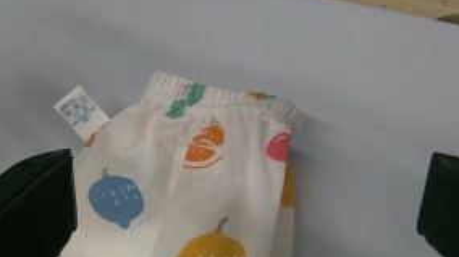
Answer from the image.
Question: how far away is the ribbed hem at 170,88 from the small white label at 76,107
A rough figure will do.
Answer: 6 centimeters

Question: Grasp planning: width of the small white label at 76,107? A rough figure will do.
Answer: 3 centimeters

Question: Say the depth of the ribbed hem at 170,88. A rough figure will do.
Answer: 20 centimeters

